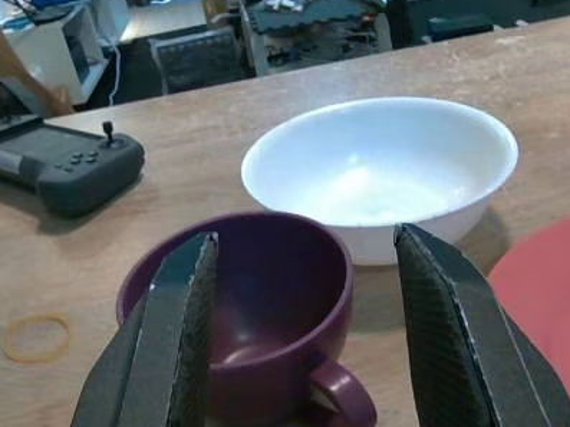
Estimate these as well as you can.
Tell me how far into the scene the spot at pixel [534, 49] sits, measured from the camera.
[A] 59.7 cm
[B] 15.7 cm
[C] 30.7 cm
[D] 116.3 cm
A
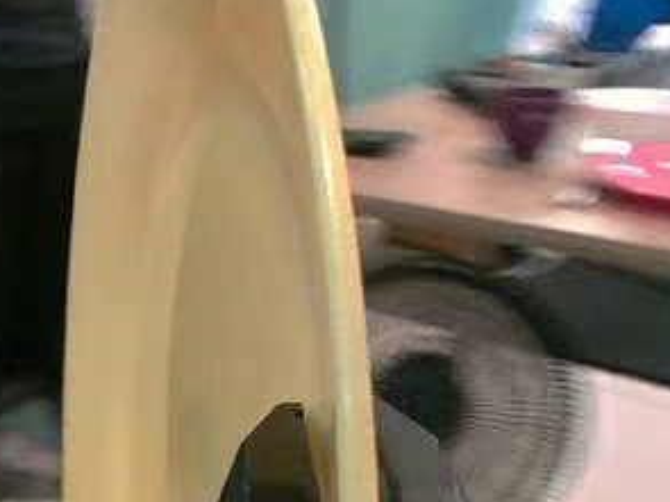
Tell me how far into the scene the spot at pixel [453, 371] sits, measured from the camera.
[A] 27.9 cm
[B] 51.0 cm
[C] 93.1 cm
C
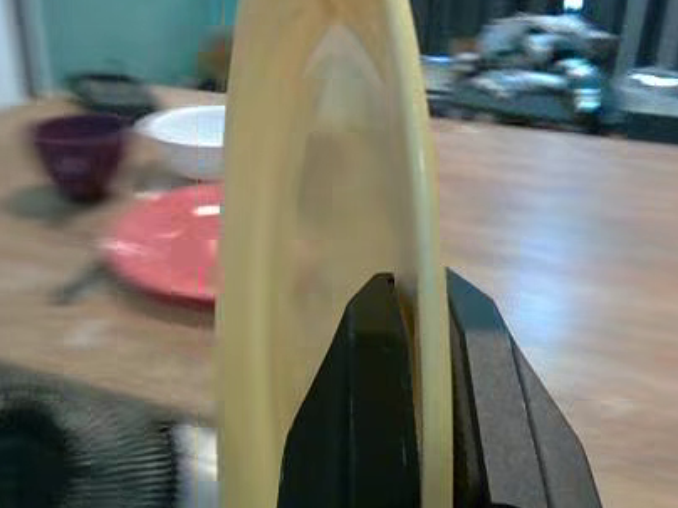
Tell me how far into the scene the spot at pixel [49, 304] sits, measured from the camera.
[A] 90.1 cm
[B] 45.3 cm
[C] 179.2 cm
B
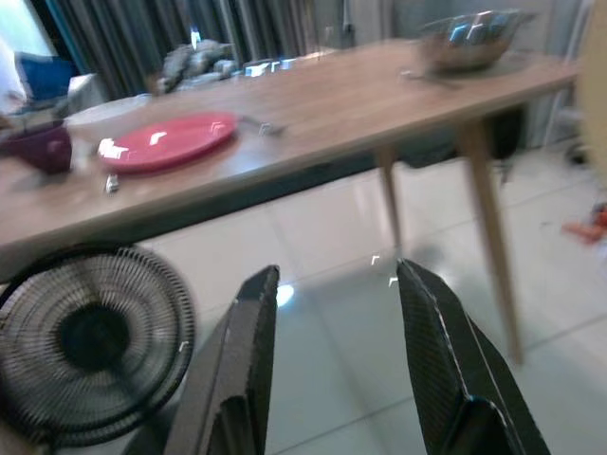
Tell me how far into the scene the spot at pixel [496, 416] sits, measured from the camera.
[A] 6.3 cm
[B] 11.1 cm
A
